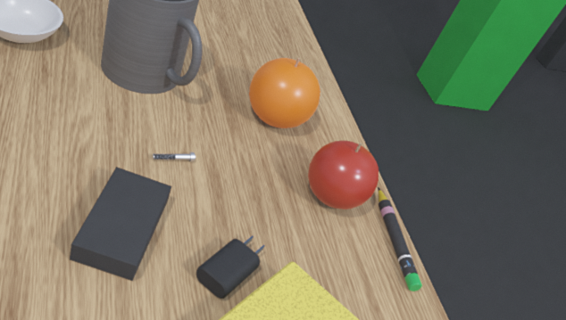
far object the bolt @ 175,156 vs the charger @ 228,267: the bolt
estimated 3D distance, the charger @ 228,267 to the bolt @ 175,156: 6 inches
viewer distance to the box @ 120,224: 17 inches
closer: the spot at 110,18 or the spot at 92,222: the spot at 92,222
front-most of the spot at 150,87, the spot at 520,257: the spot at 150,87
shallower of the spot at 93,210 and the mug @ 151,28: the spot at 93,210
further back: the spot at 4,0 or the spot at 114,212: the spot at 4,0
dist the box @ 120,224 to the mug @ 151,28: 8 inches
